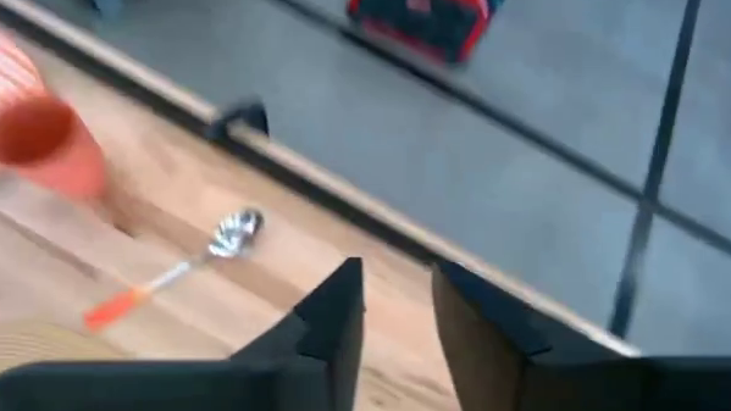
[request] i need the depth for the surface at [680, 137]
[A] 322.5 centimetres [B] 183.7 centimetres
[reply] [B] 183.7 centimetres
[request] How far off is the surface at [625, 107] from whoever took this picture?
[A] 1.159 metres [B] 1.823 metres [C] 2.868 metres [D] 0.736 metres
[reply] [B] 1.823 metres
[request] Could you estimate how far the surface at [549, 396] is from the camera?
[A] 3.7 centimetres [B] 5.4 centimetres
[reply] [B] 5.4 centimetres
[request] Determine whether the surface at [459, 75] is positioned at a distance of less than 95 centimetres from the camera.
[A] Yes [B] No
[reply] [B] No
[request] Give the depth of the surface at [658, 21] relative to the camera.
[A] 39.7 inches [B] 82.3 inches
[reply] [B] 82.3 inches
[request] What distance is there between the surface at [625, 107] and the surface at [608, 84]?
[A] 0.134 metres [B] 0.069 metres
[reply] [A] 0.134 metres
